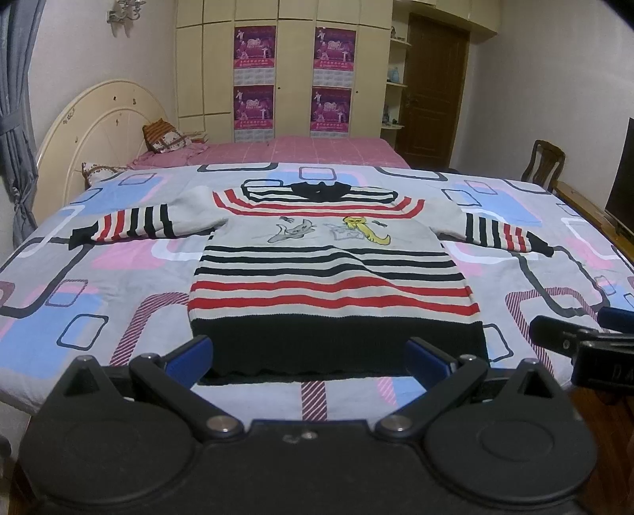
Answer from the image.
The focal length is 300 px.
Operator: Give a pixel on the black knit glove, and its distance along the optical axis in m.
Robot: There isn't a black knit glove in this view.
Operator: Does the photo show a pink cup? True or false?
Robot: False.
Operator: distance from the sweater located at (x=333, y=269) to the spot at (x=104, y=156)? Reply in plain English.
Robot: That's roughly 1.66 meters.
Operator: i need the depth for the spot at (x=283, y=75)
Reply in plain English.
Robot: Estimated at 2.38 meters.
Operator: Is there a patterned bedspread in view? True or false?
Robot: True.
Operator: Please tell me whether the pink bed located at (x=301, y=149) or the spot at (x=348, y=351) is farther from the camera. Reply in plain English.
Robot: Looks like the pink bed located at (x=301, y=149).
